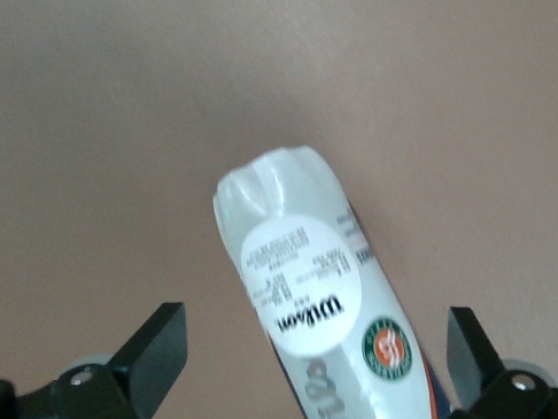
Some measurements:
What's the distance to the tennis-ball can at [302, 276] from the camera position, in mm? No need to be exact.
217
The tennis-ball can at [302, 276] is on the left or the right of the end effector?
left
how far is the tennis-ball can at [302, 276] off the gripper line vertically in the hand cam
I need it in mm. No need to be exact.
3 up
